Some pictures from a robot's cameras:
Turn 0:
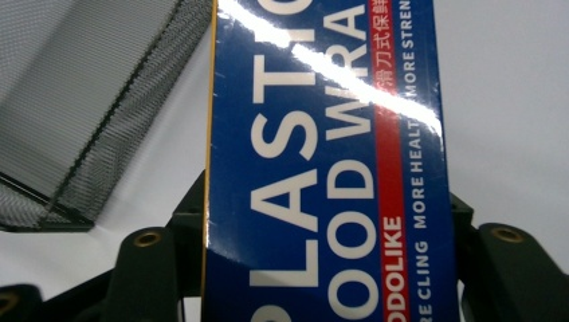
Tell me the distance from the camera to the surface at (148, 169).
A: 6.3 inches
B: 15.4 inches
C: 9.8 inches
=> C: 9.8 inches
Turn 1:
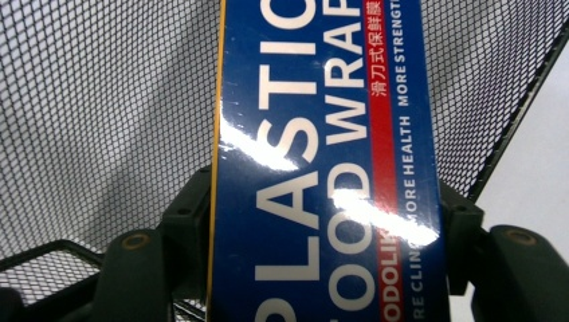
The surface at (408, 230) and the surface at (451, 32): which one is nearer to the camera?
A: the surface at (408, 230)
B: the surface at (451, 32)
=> A: the surface at (408, 230)
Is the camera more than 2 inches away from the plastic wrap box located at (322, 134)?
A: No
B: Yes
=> B: Yes
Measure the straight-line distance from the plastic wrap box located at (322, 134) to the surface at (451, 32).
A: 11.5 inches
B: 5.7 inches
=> B: 5.7 inches
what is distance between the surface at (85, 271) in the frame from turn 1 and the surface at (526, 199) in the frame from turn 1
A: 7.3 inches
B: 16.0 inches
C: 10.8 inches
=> C: 10.8 inches
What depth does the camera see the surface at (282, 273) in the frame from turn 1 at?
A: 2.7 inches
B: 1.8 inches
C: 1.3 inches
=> A: 2.7 inches
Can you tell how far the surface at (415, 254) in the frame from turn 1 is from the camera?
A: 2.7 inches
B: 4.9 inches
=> A: 2.7 inches
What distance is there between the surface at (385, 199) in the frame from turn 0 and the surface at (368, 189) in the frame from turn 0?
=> 0.2 inches
